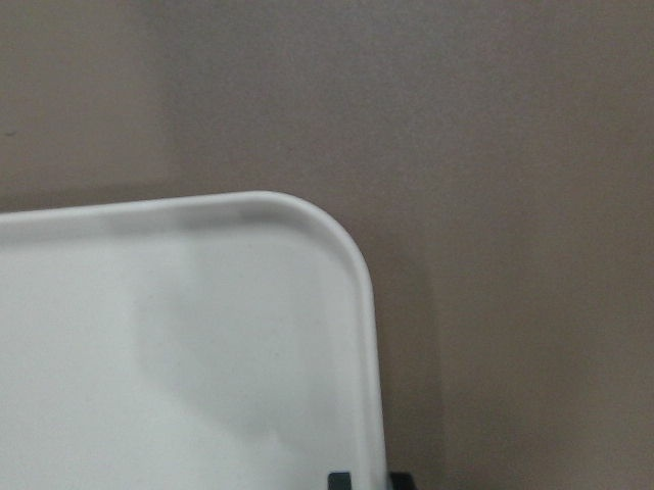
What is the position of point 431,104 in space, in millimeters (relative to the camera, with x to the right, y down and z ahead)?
(32, -43, 148)

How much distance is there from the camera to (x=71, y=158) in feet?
0.531

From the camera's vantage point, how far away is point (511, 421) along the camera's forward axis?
15.5 centimetres

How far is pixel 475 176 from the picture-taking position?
0.487 ft

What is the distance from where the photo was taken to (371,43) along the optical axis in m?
0.148

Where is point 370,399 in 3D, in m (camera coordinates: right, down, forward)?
(0.014, 0.051, 0.153)

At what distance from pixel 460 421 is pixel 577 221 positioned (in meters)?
0.075

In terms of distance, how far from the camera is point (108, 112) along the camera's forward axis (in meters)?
0.159

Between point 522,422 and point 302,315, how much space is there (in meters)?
0.080

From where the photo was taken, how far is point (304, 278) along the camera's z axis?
0.154 m

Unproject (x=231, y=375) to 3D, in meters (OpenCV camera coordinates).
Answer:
(-0.032, 0.044, 0.158)

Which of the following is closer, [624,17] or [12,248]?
[624,17]

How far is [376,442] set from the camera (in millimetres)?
154

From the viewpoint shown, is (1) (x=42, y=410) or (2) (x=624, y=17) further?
(1) (x=42, y=410)

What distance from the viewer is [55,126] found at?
161 mm

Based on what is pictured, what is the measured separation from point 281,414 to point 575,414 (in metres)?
0.096

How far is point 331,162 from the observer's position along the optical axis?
0.153m

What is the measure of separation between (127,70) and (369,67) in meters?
0.080

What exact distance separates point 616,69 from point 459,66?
0.046 meters

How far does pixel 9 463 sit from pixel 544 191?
0.204m
